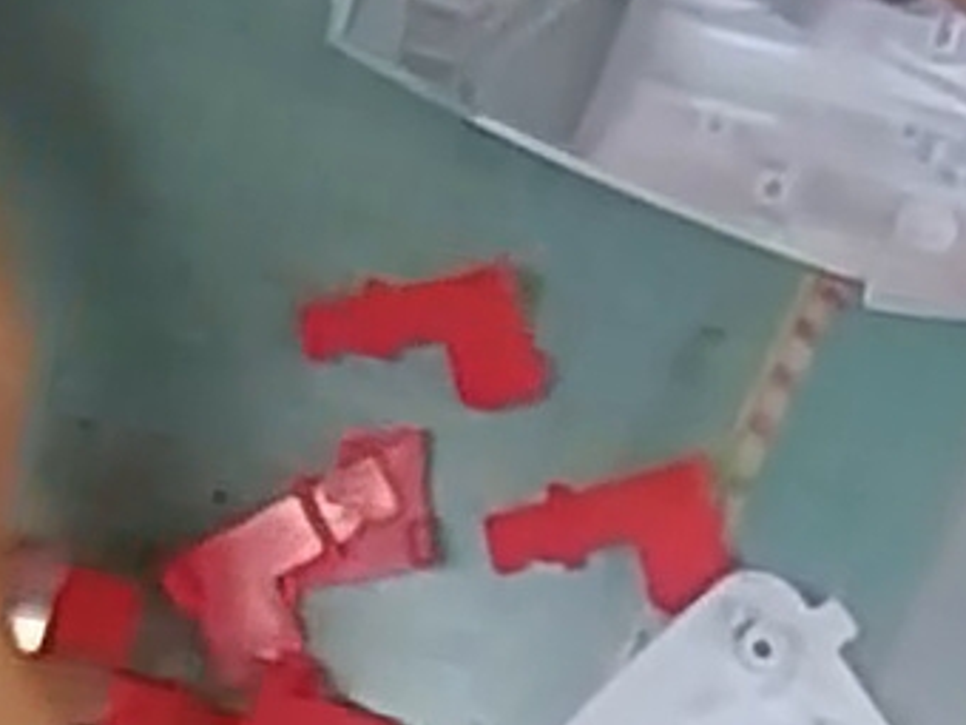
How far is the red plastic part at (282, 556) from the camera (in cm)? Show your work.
Edges: (177, 612), (429, 443)
Physical size ≈ 4.8 cm
Apparent size = √((429 − 177)² + (612 − 443)²) = 303 px
Focal length ≈ 2160 px
Depth = focal length × physical size / apparent size = 2160 × 4.8 / 303 = 34.2 cm
